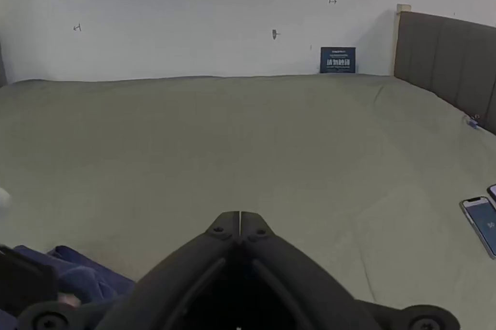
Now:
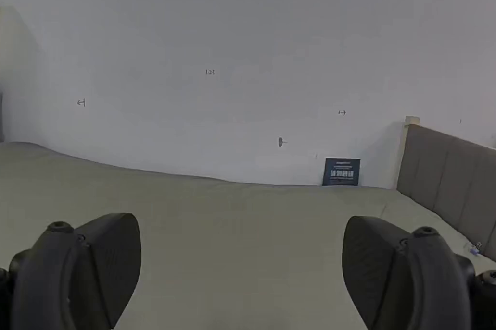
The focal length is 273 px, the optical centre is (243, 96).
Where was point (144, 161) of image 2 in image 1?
[144, 70]
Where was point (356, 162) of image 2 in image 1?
[352, 51]
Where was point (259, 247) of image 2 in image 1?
[259, 122]
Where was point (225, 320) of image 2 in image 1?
[229, 182]
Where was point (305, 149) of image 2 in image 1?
[299, 39]
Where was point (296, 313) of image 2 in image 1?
[297, 172]
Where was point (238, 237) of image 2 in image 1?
[238, 116]
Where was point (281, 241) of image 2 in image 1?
[280, 116]
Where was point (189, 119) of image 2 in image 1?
[182, 22]
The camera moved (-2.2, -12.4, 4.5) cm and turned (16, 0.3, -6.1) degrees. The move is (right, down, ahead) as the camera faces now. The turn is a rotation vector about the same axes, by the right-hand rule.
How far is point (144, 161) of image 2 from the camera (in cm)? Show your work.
In image 1: (144, 70)
Lens distortion: too large to triangulate
Estimated depth: about 118.9 cm
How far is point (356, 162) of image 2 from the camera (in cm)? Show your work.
In image 1: (352, 51)
Lens distortion: too large to triangulate
Estimated depth: about 118.8 cm
